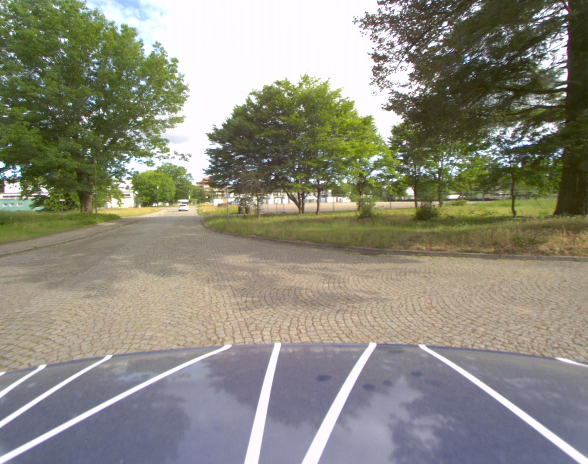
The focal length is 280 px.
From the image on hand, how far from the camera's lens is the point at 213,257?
8841 millimetres

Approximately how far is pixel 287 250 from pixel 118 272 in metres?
5.31

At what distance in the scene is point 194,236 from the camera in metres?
14.4

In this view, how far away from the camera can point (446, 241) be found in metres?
9.79

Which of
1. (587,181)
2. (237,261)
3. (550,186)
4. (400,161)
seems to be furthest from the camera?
(400,161)

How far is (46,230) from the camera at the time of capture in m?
14.9

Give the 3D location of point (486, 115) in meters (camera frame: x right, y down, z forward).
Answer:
(7.84, -4.80, 11.58)

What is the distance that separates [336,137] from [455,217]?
989 cm

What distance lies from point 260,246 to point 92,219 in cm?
1793

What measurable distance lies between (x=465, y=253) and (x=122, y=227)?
21374mm

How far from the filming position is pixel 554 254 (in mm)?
7963

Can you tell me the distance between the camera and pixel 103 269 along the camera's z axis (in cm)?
710

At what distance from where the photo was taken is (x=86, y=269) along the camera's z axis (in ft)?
23.5

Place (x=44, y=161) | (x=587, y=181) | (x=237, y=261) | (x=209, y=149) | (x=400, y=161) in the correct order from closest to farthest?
(x=237, y=261) → (x=587, y=181) → (x=44, y=161) → (x=209, y=149) → (x=400, y=161)

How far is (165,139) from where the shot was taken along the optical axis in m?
23.2

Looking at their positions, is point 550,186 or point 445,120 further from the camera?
point 550,186

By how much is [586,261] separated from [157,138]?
1064 inches

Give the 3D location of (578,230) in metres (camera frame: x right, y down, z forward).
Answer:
(8.78, -0.10, 9.31)

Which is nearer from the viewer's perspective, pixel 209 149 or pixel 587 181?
pixel 587 181

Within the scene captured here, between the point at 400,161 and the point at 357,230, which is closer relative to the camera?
the point at 357,230

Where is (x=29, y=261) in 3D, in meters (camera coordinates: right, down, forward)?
(-8.26, 0.93, 8.43)

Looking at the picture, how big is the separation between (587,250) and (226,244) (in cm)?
1120

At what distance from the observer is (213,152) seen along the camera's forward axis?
23.0 meters
